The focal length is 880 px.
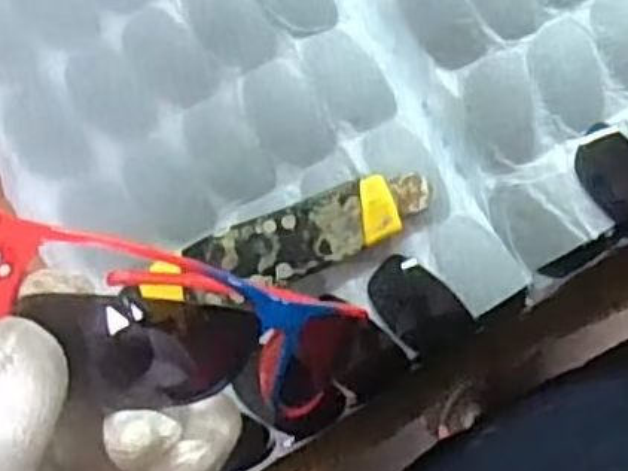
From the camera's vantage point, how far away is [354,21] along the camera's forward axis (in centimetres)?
44.9

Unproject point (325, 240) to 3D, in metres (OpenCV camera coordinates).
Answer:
(0.006, 0.002, 0.423)

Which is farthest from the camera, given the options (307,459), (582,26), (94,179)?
(307,459)

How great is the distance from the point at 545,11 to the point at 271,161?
155 millimetres

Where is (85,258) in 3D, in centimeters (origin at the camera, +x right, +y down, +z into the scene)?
(-10.7, 0.9, 45.5)

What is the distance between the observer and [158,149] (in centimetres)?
45.8

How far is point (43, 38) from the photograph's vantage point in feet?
1.540

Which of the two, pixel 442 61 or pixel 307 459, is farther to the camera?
pixel 307 459

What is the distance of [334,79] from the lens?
1.456 ft

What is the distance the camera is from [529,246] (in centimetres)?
42.9

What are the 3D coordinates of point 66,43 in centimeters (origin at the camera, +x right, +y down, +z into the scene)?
(-12.3, -9.8, 46.8)

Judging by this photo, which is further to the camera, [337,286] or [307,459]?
[307,459]

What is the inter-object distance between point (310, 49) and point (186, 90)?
0.213 ft

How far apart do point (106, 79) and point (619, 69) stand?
0.257 meters

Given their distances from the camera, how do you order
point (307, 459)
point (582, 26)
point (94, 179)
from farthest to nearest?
point (307, 459) → point (94, 179) → point (582, 26)

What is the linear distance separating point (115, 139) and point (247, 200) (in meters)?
0.073

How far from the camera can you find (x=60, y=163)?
1.526 feet

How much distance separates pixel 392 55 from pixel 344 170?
6.7 centimetres

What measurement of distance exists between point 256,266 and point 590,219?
159 mm

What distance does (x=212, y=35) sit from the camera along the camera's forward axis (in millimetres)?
452

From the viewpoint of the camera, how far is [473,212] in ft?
1.429

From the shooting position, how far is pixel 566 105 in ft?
1.361
